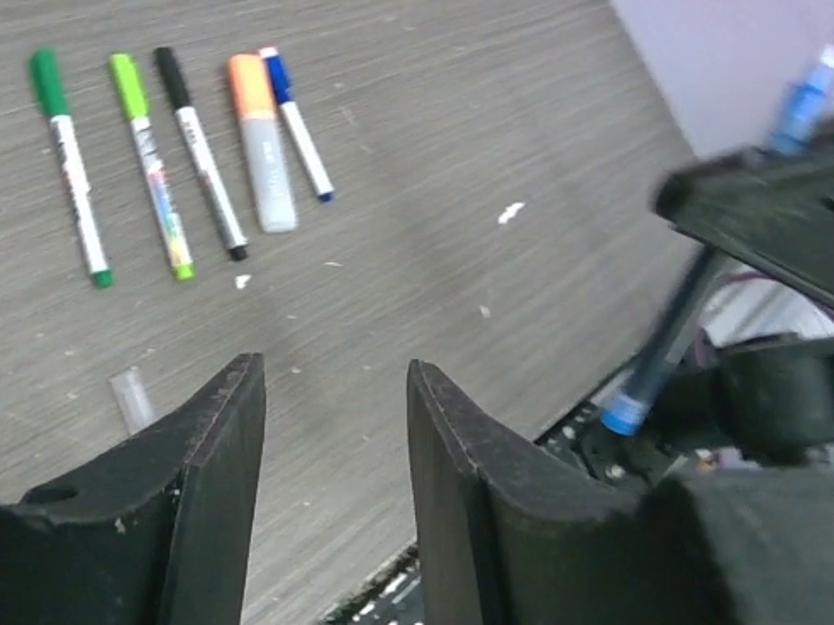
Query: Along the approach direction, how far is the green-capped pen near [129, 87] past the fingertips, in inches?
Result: 10.2
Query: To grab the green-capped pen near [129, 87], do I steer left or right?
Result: left
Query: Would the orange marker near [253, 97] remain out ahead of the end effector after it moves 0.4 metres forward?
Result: no
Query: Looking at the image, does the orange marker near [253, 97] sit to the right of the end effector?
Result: no
